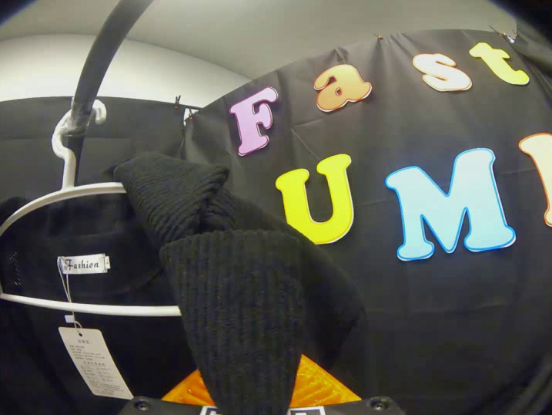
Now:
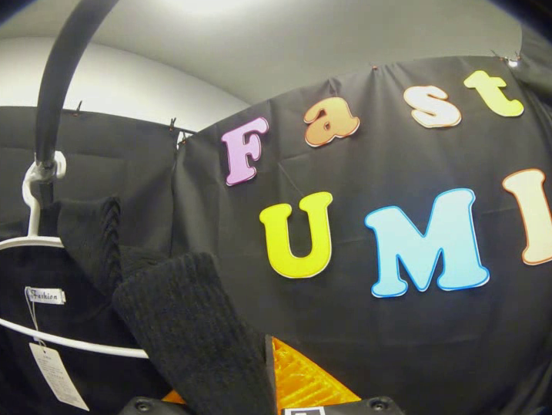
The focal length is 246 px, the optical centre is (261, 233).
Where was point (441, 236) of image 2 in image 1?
[465, 195]
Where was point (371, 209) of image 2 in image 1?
[391, 170]
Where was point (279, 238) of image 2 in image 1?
[297, 204]
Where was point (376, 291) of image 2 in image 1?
[402, 254]
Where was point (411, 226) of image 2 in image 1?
[434, 185]
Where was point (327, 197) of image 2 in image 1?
[345, 159]
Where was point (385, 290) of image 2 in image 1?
[411, 252]
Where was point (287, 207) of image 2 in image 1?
[304, 172]
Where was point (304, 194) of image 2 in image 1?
[321, 157]
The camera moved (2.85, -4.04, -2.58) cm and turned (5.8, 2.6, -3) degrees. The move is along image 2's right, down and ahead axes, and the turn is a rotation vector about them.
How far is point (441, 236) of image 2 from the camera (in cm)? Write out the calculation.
Same point in image 1: (465, 195)
Lens distortion: too large to triangulate
Depth by eye: about 52.7 cm
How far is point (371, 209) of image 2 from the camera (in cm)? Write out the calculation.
Same point in image 1: (391, 170)
Lens distortion: too large to triangulate
Depth by eye: about 67.8 cm
